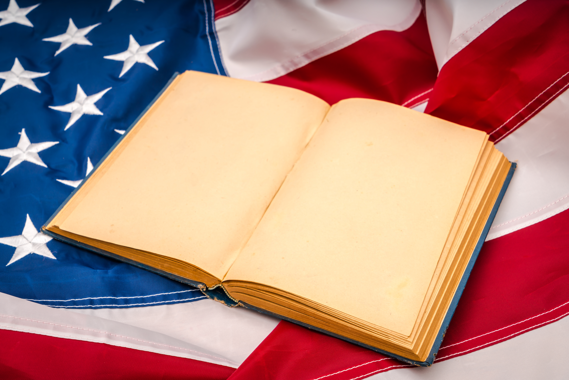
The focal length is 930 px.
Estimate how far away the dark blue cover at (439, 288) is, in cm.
65.1
